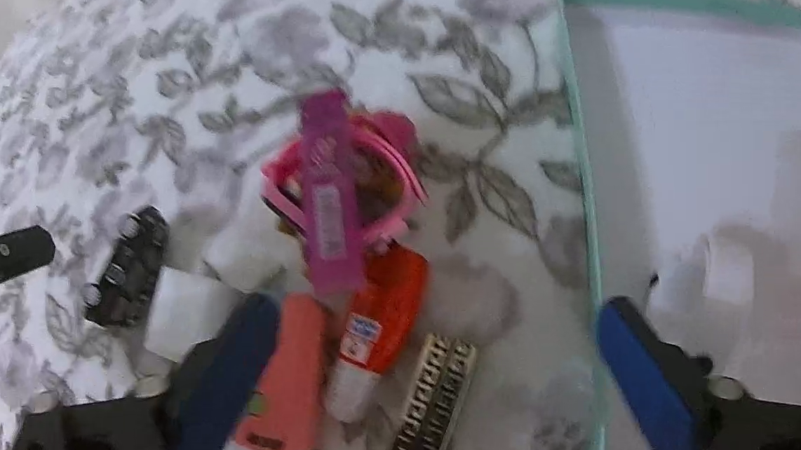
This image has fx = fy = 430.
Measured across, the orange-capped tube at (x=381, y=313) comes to 0.9 inches.
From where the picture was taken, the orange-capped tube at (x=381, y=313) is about 6.3 inches away.
